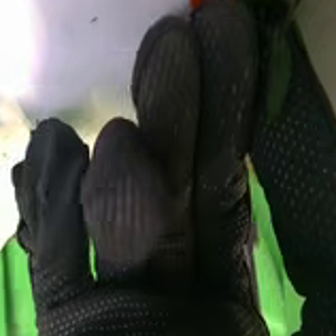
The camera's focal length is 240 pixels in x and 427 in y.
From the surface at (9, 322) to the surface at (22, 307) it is 6 centimeters.
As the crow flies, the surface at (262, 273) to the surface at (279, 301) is 11 centimeters.
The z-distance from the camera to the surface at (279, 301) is 123 centimeters.
